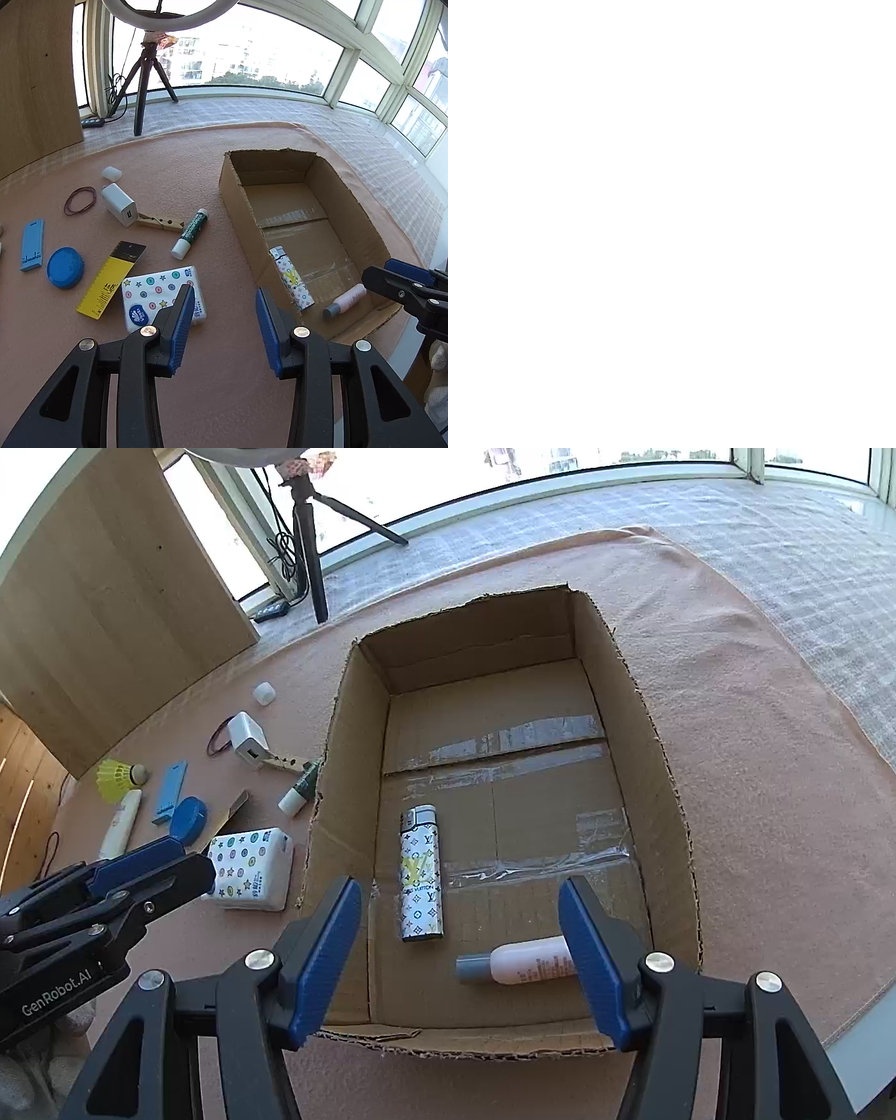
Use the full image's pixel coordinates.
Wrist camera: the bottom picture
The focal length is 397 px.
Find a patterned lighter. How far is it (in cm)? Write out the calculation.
Location: (420, 874)
Endpoints: (399, 873), (440, 872)
Size in the image = sqrt((440 - 399)**2 + (873 - 872)**2) = 41 px
Actual size ~ 2.3 cm
Depth = focal length * actual size / size in the image = 397 * 2.3 / 41 = 22.3 cm
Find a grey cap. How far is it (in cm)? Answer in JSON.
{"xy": [473, 969], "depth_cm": 17.6}
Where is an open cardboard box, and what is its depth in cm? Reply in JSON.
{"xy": [661, 784], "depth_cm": 16.0}
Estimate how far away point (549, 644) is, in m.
0.276
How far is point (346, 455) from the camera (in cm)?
42.9
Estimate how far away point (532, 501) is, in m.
0.494
